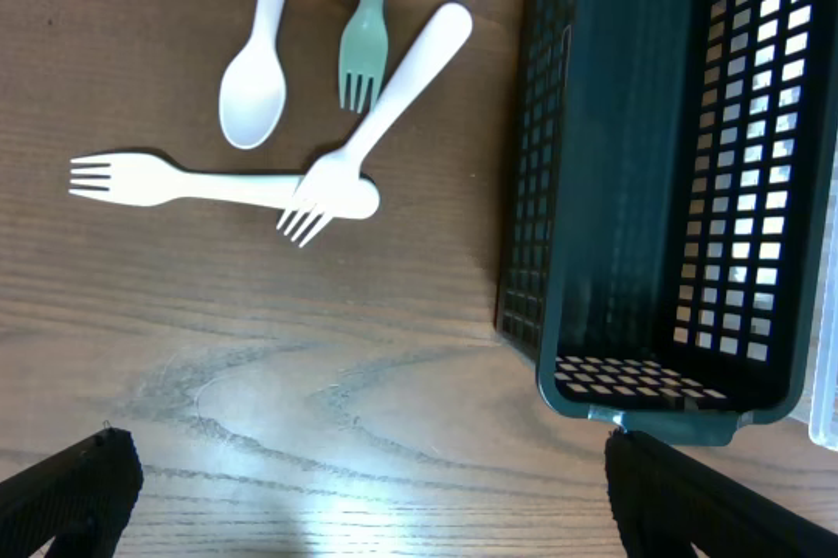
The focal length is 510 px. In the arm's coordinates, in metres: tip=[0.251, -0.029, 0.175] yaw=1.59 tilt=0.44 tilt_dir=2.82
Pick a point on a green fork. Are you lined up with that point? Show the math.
Green fork: pixel (365, 33)
Where the gripper would land: (312, 326)
Offset right in the picture ≈ 0.027 m
Offset up in the picture ≈ 0.159 m
Picture right, in the arm's axes = (cos(yaw), sin(yaw)) = (cos(1.59), sin(1.59)) = (-0.019, 1.000)
Picture up, in the arm's axes = (-sin(yaw), cos(yaw)) = (-1.000, -0.019)
Move = offset right · picture right + offset up · picture up = 0.027 · (-0.019, 1.000) + 0.159 · (-1.000, -0.019) = (-0.160, 0.024) m
Goal = tip + move = (0.251, -0.029) + (-0.160, 0.024) = (0.091, -0.005) m
Distance to move = √((-0.160)² + 0.024²) = 0.162 m
Lined up (within 0.02 m)? 0.162 ≥ 0.02, so no
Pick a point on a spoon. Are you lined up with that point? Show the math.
Spoon: pixel (255, 86)
Where the gripper would land: (312, 326)
Offset right in the picture ≈ -0.031 m
Offset up in the picture ≈ 0.127 m
Picture right, in the arm's axes = (cos(yaw), sin(yaw)) = (cos(1.59), sin(1.59)) = (-0.019, 1.000)
Picture up, in the arm's axes = (-sin(yaw), cos(yaw)) = (-1.000, -0.019)
Move = offset right · picture right + offset up · picture up = -0.031 · (-0.019, 1.000) + 0.127 · (-1.000, -0.019) = (-0.126, -0.033) m
Goal = tip + move = (0.251, -0.029) + (-0.126, -0.033) = (0.125, -0.062) m
Distance to move = √((-0.126)² + (-0.033)²) = 0.130 m
Lined up (within 0.02 m)? 0.130 ≥ 0.02, so no
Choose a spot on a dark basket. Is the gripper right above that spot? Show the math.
Dark basket: pixel (682, 90)
Where the gripper would land: (312, 326)
Offset right in the picture ≈ 0.218 m
Offset up in the picture ≈ 0.139 m
Picture right, in the arm's axes = (cos(yaw), sin(yaw)) = (cos(1.59), sin(1.59)) = (-0.019, 1.000)
Picture up, in the arm's axes = (-sin(yaw), cos(yaw)) = (-1.000, -0.019)
Move = offset right · picture right + offset up · picture up = 0.218 · (-0.019, 1.000) + 0.139 · (-1.000, -0.019) = (-0.143, 0.215) m
Goal = tip + move = (0.251, -0.029) + (-0.143, 0.215) = (0.108, 0.186) m
Distance to move = √((-0.143)² + 0.215²) = 0.258 m
Lined up (within 0.02 m)? 0.258 ≥ 0.02, so no
